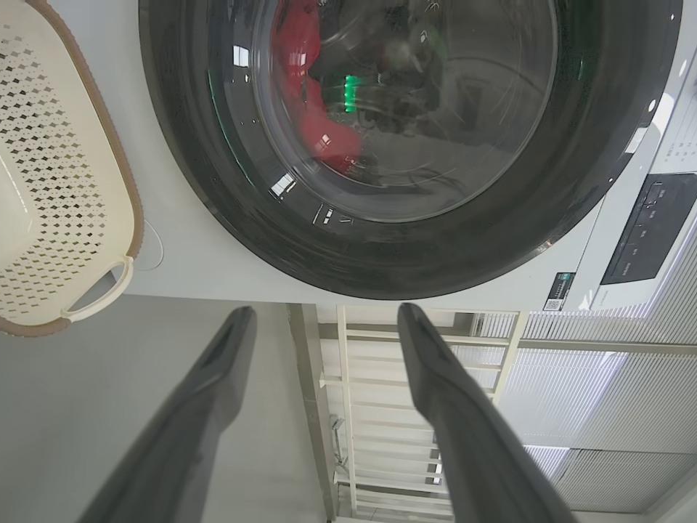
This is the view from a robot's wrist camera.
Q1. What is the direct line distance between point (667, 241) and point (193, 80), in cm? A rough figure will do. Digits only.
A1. 58

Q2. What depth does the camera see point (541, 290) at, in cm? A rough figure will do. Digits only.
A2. 48

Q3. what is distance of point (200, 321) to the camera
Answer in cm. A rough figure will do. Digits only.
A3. 88

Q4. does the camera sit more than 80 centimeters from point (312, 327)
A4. yes

